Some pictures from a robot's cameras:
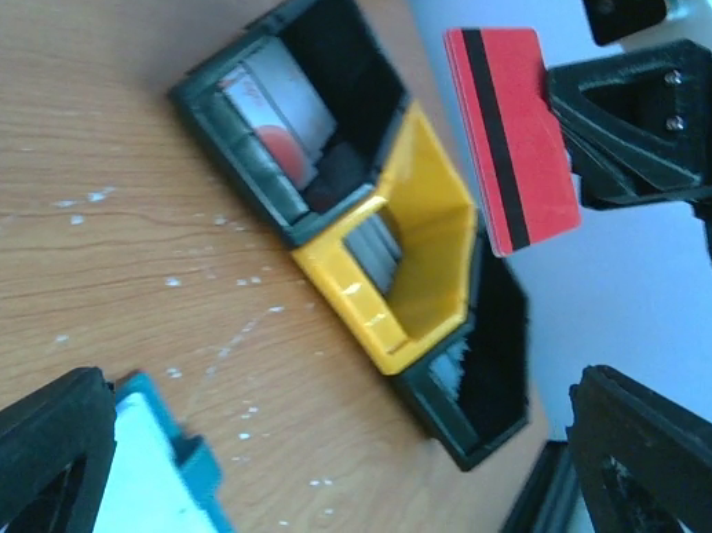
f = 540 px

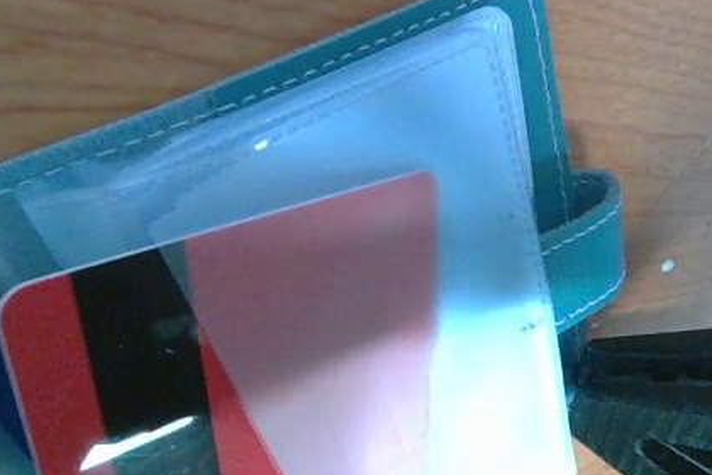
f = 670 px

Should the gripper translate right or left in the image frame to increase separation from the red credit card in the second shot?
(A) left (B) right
B
